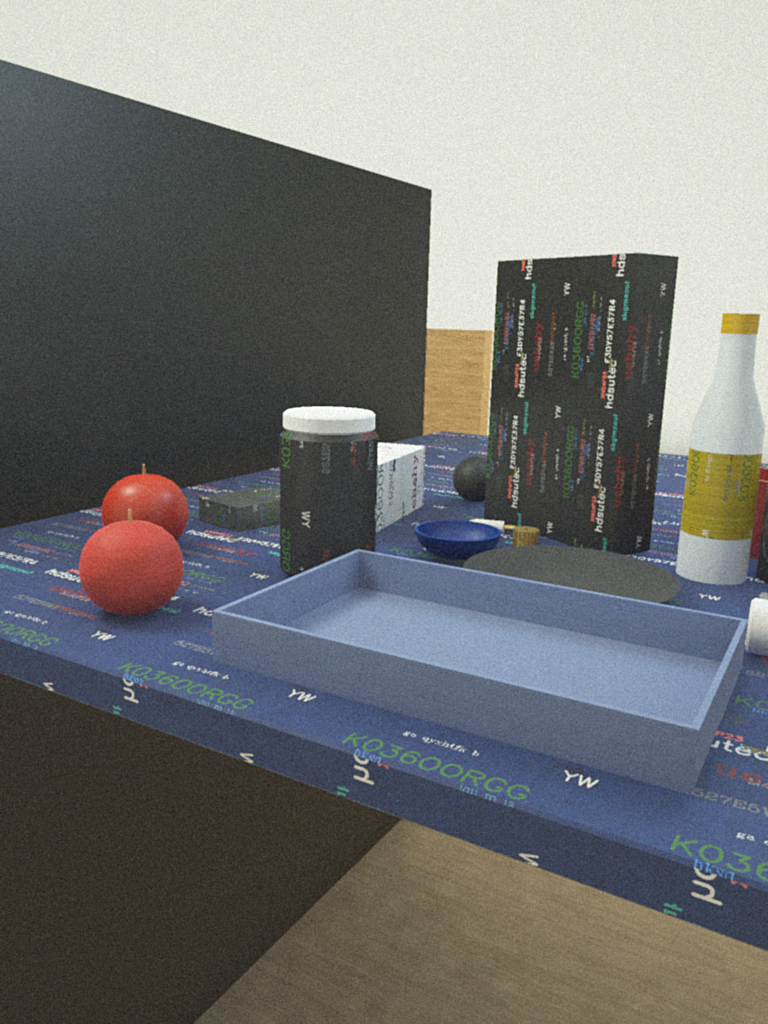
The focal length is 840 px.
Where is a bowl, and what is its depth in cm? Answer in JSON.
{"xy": [457, 532], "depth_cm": 84.2}
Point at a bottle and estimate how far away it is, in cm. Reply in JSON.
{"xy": [724, 463], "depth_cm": 71.6}
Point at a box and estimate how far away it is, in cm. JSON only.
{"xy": [241, 509], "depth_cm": 87.0}
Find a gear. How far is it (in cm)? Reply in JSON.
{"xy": [525, 536], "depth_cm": 81.6}
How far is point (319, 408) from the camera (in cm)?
73.6
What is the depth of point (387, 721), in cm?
47.3
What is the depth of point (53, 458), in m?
0.97
